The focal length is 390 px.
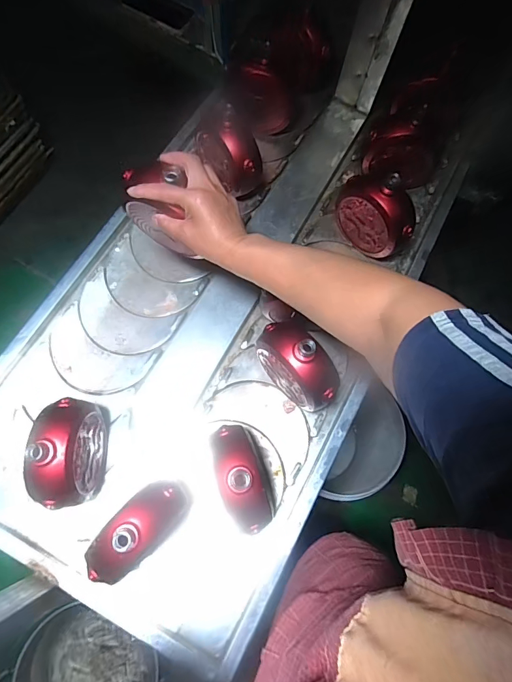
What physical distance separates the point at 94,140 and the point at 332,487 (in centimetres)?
148.4

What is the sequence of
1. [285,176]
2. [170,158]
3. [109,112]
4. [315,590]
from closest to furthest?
[170,158], [315,590], [285,176], [109,112]

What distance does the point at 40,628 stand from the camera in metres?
1.000

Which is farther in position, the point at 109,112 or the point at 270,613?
the point at 109,112

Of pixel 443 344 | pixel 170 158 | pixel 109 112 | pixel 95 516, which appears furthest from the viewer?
pixel 109 112

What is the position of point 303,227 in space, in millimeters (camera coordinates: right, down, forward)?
(89, -213, 742)

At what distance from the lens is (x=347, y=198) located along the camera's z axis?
2.162 ft

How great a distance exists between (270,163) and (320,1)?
0.313 meters

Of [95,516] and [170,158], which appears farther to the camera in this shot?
[95,516]

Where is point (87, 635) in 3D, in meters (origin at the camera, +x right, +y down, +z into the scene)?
(-0.446, 0.782, 1.040)

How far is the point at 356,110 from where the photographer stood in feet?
2.662

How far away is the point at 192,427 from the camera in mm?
653

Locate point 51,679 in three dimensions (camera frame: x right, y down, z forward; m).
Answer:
(-0.510, 0.841, 0.976)

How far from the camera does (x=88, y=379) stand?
2.096 ft

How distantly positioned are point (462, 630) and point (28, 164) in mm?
1670

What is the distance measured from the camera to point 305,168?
2.501ft

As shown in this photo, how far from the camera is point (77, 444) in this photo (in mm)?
502

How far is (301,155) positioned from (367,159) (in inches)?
5.46

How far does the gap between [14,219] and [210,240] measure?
50.87 inches

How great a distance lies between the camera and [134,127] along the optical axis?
1470 mm

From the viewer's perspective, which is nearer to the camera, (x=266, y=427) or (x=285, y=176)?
(x=266, y=427)

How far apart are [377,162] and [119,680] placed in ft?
4.433

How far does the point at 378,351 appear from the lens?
1.122ft
